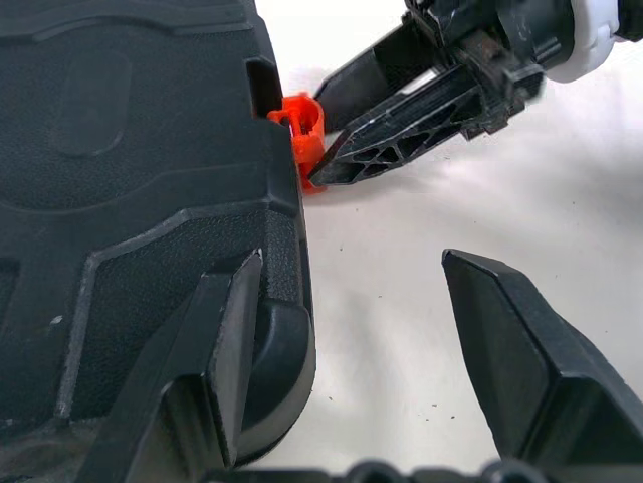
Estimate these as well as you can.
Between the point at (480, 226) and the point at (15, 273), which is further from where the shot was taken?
the point at (480, 226)
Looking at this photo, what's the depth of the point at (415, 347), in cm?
15.8 cm
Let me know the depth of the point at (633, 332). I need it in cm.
16.5 cm
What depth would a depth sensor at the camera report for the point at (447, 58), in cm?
15.4 cm
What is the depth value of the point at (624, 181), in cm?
21.5 cm
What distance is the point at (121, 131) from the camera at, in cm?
13.5 cm
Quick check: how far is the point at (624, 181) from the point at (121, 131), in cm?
24.9 cm
